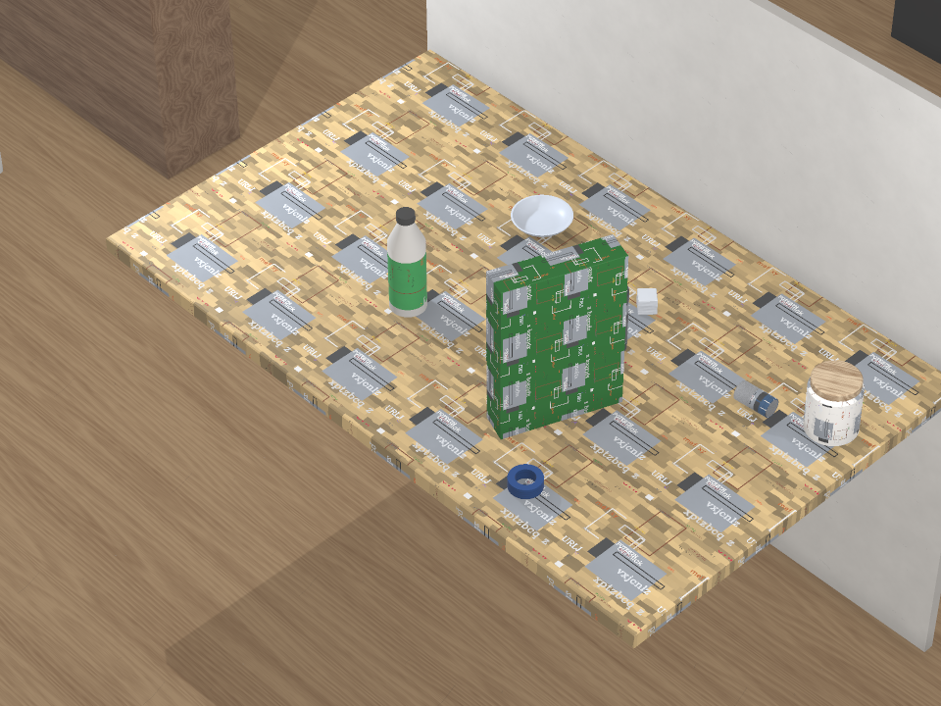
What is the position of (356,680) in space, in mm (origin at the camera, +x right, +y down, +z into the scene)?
(-191, 547, 4575)

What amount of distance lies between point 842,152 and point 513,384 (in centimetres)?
61.7

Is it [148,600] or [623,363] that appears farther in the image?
[148,600]

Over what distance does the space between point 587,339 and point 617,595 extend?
0.399 m

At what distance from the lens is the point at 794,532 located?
4721 millimetres

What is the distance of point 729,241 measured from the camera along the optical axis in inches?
174.32

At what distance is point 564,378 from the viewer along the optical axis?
4071 mm

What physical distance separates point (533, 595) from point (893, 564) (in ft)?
2.032

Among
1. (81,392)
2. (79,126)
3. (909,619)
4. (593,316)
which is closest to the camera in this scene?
(593,316)

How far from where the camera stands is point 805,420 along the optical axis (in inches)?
161.02

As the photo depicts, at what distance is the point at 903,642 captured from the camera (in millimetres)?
4625

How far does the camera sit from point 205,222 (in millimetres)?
4473

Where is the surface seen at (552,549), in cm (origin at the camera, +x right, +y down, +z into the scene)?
(11.8, 28.3, 394.0)

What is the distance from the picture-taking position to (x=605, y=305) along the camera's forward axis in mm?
4004

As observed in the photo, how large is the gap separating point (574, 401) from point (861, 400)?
1.400 ft

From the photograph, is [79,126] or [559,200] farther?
[79,126]

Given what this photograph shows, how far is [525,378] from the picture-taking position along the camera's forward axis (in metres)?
4.036
